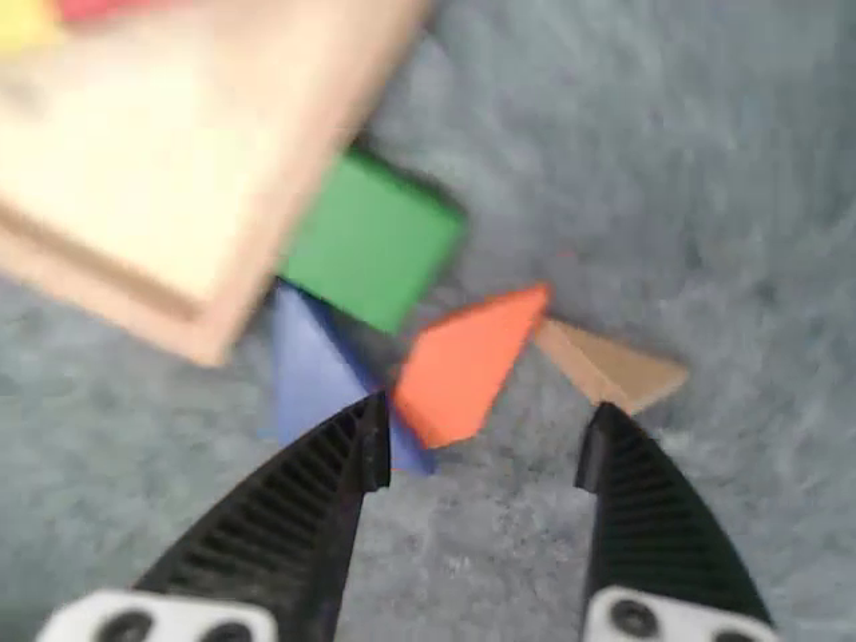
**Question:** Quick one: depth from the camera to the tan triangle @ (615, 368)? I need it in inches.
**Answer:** 6.3 inches

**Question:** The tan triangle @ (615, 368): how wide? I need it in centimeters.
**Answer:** 1.9 centimeters

